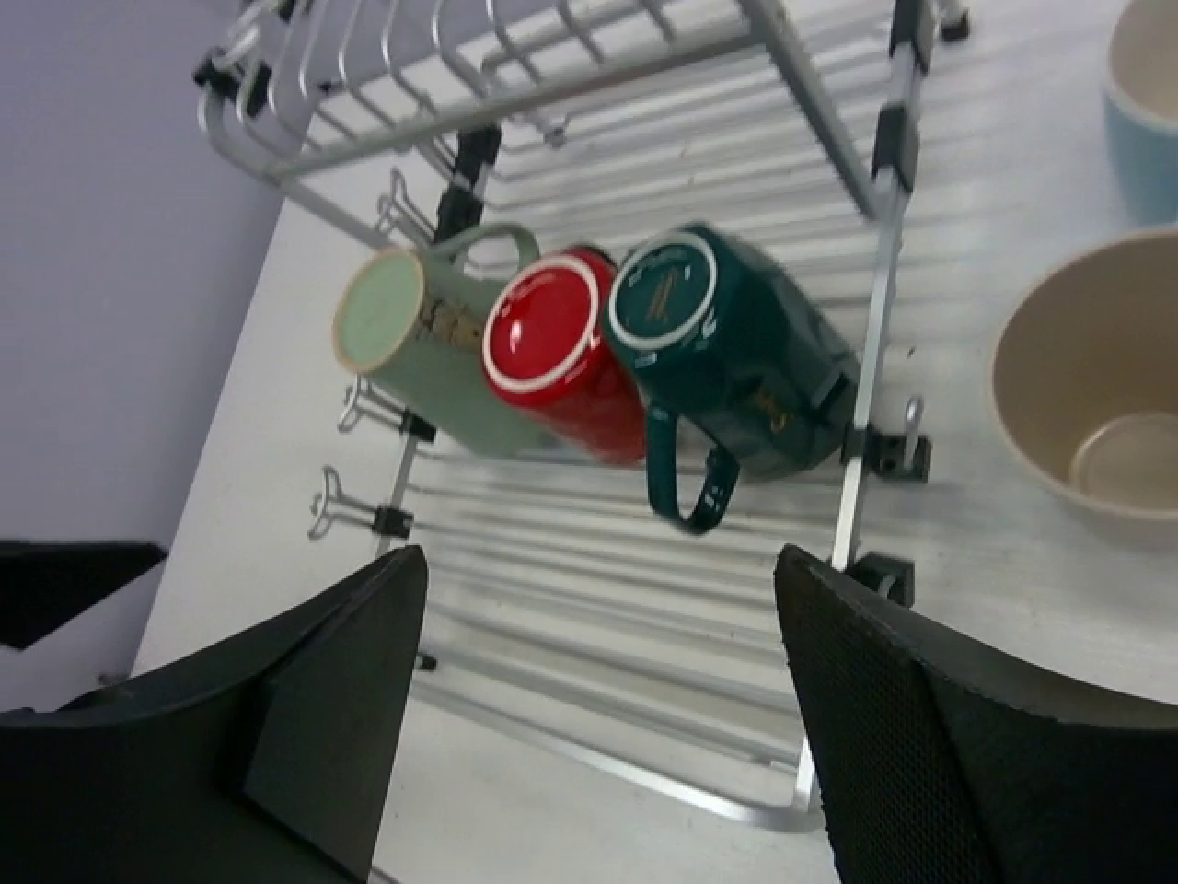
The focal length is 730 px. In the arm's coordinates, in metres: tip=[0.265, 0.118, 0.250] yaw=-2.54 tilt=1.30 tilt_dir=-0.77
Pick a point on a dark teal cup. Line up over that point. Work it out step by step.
Dark teal cup: pixel (726, 345)
Going straight down, the gripper lands at: (906, 643)
Gap right in the image ≈ -0.011 m
Gap up in the image ≈ 0.090 m
Image right, in the arm's axes = (cos(yaw), sin(yaw)) = (cos(-2.54), sin(-2.54)) = (-0.824, -0.566)
Image up, in the arm's axes = (-sin(yaw), cos(yaw)) = (0.566, -0.824)
Move = gap right × image right + gap up × image up = -0.011 × (-0.824, -0.566) + 0.090 × (0.566, -0.824) = (0.060, -0.068) m
Goal = tip + move = (0.265, 0.118) + (0.060, -0.068) = (0.325, 0.050) m
Length of the move = √(0.060² + (-0.068)²) = 0.091 m
Already lined up (within 0.02 m)? 0.091 ≥ 0.02, so no
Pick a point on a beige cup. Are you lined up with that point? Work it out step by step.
Beige cup: pixel (1086, 358)
Going straight down, the gripper lands at: (906, 643)
Gap right in the image ≈ 0.092 m
Gap up in the image ≈ 0.087 m
Image right, in the arm's axes = (cos(yaw), sin(yaw)) = (cos(-2.54), sin(-2.54)) = (-0.824, -0.566)
Image up, in the arm's axes = (-sin(yaw), cos(yaw)) = (0.566, -0.824)
Move = gap right × image right + gap up × image up = 0.092 × (-0.824, -0.566) + 0.087 × (0.566, -0.824) = (-0.027, -0.124) m
Goal = tip + move = (0.265, 0.118) + (-0.027, -0.124) = (0.238, -0.006) m
Length of the move = √((-0.027)² + (-0.124)²) = 0.127 m
Lined up (within 0.02 m)? 0.127 ≥ 0.02, so no
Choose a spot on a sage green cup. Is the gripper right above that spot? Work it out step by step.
Sage green cup: pixel (411, 314)
Going straight down, the gripper lands at: (906, 643)
Gap right in the image ≈ -0.177 m
Gap up in the image ≈ 0.158 m
Image right, in the arm's axes = (cos(yaw), sin(yaw)) = (cos(-2.54), sin(-2.54)) = (-0.824, -0.566)
Image up, in the arm's axes = (-sin(yaw), cos(yaw)) = (0.566, -0.824)
Move = gap right × image right + gap up × image up = -0.177 × (-0.824, -0.566) + 0.158 × (0.566, -0.824) = (0.235, -0.030) m
Goal = tip + move = (0.265, 0.118) + (0.235, -0.030) = (0.500, 0.088) m
Length of the move = √(0.235² + (-0.030)²) = 0.237 m
Lined up (within 0.02 m)? 0.237 ≥ 0.02, so no
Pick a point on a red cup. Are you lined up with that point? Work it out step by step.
Red cup: pixel (549, 367)
Going straight down, the gripper lands at: (906, 643)
Gap right in the image ≈ -0.105 m
Gap up in the image ≈ 0.116 m
Image right, in the arm's axes = (cos(yaw), sin(yaw)) = (cos(-2.54), sin(-2.54)) = (-0.824, -0.566)
Image up, in the arm's axes = (-sin(yaw), cos(yaw)) = (0.566, -0.824)
Move = gap right × image right + gap up × image up = -0.105 × (-0.824, -0.566) + 0.116 × (0.566, -0.824) = (0.152, -0.036) m
Goal = tip + move = (0.265, 0.118) + (0.152, -0.036) = (0.417, 0.082) m
Length of the move = √(0.152² + (-0.036)²) = 0.156 m
Lined up (within 0.02 m)? 0.156 ≥ 0.02, so no
